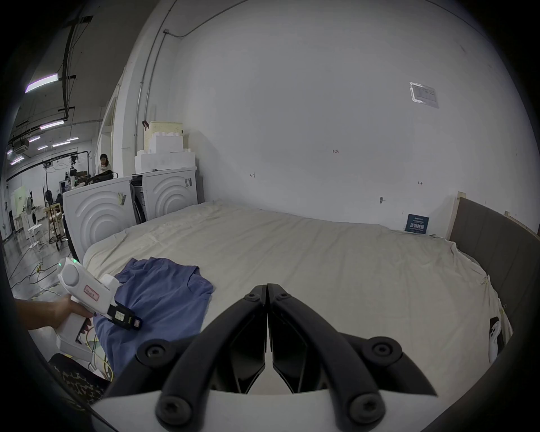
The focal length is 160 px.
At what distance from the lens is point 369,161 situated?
85.8 cm

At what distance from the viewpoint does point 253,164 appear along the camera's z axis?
1.253 metres

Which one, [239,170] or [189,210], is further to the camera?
[239,170]

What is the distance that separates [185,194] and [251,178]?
0.649 m

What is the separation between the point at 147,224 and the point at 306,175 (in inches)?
44.88

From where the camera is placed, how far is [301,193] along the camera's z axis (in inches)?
44.74

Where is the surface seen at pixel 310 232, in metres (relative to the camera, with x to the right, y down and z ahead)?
(0.209, 0.085, 0.814)

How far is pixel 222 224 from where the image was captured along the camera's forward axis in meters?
0.903

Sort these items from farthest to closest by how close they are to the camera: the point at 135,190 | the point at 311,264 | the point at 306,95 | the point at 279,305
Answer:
the point at 135,190
the point at 306,95
the point at 311,264
the point at 279,305

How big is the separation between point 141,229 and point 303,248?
94.9 cm

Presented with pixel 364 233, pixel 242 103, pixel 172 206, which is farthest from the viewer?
pixel 172 206

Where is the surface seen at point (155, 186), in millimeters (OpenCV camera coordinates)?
(-919, -239, 1053)

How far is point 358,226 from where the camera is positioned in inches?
35.68

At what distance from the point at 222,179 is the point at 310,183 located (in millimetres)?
828

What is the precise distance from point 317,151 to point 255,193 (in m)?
0.602

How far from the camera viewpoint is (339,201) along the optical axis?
3.355 ft

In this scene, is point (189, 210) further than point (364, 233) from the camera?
Yes

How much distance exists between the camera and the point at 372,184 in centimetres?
88.9

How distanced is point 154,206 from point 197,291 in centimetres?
103.5

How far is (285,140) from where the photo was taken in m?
1.079

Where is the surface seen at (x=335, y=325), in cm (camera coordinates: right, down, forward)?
(15.5, 25.8, 30.2)

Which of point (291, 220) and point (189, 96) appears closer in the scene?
point (291, 220)

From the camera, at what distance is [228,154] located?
1.338 metres
